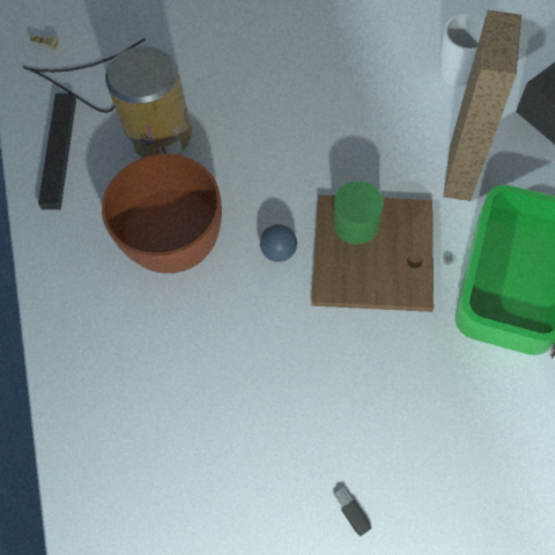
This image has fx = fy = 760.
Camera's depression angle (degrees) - 65°
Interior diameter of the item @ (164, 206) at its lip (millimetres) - 113 millimeters
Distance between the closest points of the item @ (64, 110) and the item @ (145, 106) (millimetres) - 65 millimeters
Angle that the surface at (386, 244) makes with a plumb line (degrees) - 90°
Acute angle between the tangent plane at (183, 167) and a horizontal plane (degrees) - 86°
